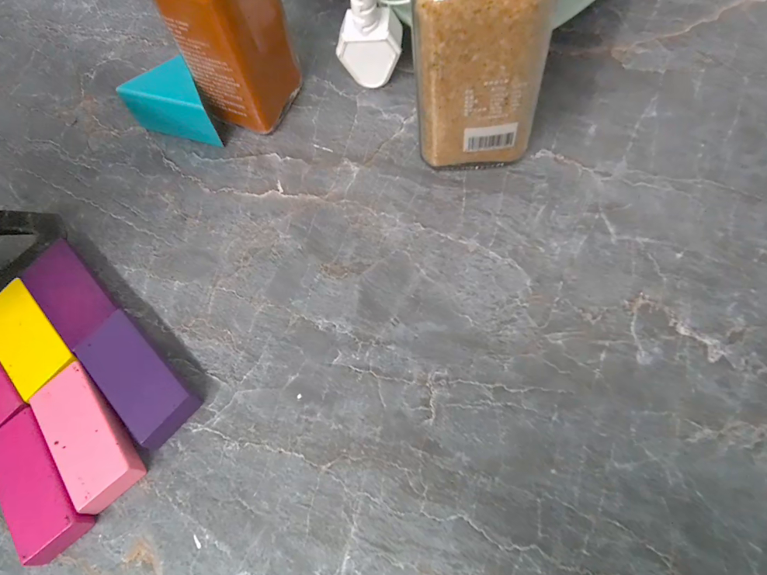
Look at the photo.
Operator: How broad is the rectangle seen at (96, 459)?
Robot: About 3.3 cm, judging by the image.
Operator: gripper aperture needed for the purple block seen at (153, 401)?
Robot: Around 3.0 cm, I'd say.
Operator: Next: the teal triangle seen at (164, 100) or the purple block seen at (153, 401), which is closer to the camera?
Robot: The purple block, it seems.
